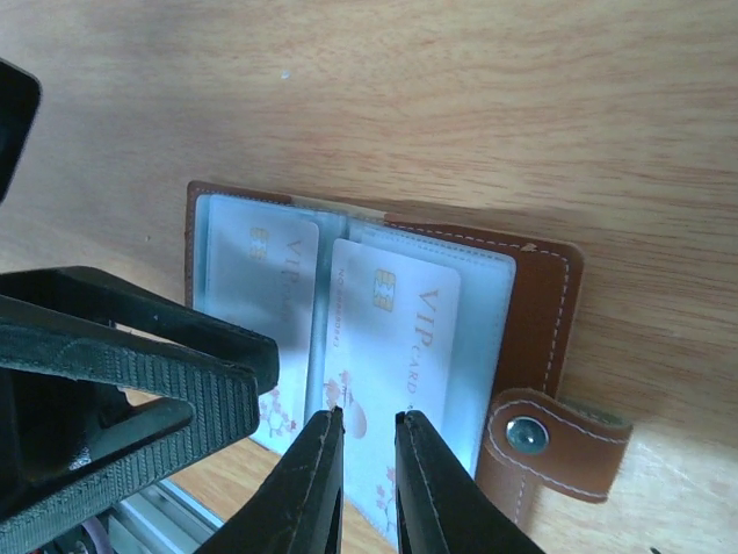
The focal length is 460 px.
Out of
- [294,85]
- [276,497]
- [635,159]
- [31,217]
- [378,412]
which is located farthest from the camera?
[31,217]

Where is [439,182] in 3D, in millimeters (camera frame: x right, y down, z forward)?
(21, -28, 136)

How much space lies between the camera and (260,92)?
17.1 cm

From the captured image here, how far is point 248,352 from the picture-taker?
0.15 m

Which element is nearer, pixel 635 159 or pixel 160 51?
pixel 635 159

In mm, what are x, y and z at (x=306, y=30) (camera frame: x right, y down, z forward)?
(-21, -85, 156)

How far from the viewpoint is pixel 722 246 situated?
10.0cm

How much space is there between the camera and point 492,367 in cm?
12.2

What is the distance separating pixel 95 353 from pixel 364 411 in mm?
78

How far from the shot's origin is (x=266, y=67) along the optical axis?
6.61 inches

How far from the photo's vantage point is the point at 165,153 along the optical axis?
20.9 cm

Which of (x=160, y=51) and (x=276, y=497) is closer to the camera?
(x=276, y=497)

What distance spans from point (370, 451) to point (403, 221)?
2.87 inches

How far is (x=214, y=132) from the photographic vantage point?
0.19 metres

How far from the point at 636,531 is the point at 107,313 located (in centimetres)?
16.5

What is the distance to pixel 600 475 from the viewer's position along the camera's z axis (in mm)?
108

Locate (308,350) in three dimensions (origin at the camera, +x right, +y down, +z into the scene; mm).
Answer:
(-21, 25, 159)

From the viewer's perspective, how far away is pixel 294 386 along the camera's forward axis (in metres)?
0.17

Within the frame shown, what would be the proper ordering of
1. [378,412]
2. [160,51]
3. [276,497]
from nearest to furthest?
[276,497] → [378,412] → [160,51]

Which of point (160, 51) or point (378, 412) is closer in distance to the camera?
point (378, 412)

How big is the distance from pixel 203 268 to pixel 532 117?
134mm

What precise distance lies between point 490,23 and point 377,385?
0.352 feet

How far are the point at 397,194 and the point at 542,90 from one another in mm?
50
